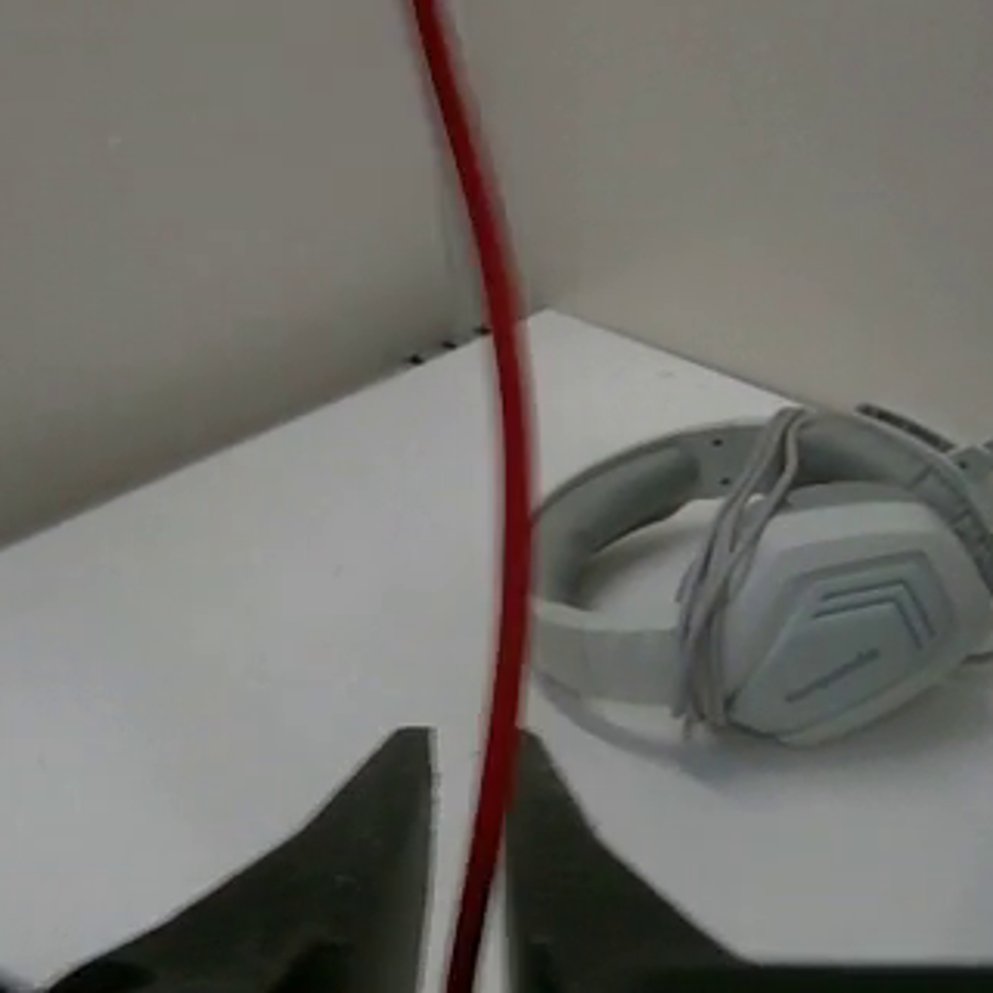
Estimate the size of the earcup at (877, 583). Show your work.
Real size: about 9.6 cm
Edge pixels: (726, 670), (960, 536)
Size in pixels = sqrt((960 - 726)^2 + (670 - 536)^2) = 270 px
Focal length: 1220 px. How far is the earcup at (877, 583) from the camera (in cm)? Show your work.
Distance from the camera = focal length * real size / size in pixels = 1220 * 9.6 / 270 = 43.4 cm
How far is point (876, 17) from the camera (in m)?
0.55
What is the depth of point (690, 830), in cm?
45.1
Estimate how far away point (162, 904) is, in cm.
44.5
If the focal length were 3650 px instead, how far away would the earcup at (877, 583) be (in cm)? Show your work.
Distance from the camera = focal length * real size / size in pixels = 3650 * 9.6 / 270 = 129.8 cm
